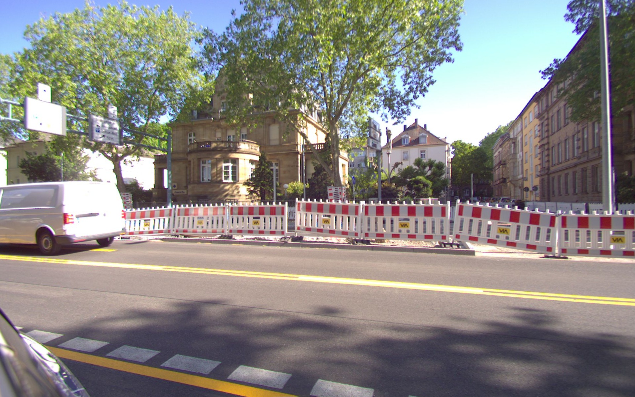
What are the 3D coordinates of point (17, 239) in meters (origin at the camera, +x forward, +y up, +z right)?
(9.15, -1.13, -8.18)

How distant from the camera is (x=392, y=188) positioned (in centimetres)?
2689

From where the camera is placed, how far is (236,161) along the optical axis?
126ft

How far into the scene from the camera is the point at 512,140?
6052 cm

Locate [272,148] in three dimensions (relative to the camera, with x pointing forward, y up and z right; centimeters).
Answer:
(3569, 512, -434)

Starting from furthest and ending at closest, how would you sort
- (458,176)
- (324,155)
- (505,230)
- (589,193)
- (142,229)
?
(458,176)
(589,193)
(324,155)
(505,230)
(142,229)

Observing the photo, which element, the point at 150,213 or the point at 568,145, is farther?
the point at 568,145

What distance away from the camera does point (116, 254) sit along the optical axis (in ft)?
28.5

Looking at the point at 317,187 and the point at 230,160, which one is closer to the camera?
the point at 317,187

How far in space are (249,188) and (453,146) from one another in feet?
156

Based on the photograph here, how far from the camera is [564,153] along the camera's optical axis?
35001mm

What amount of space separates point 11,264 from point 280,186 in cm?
2778

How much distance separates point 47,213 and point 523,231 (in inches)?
795

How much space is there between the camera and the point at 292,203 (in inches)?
1167

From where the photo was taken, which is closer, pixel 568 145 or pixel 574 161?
pixel 574 161

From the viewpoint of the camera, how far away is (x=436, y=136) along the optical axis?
63204 millimetres

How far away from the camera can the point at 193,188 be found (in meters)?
33.3

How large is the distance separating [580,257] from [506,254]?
152 centimetres

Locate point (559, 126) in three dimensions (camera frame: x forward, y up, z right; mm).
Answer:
(37213, 7751, 27827)

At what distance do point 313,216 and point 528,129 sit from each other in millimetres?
43492

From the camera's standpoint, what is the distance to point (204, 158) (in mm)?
33015

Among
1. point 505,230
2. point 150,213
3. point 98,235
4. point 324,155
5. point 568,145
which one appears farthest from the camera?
point 568,145

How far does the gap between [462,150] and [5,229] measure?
67284 millimetres
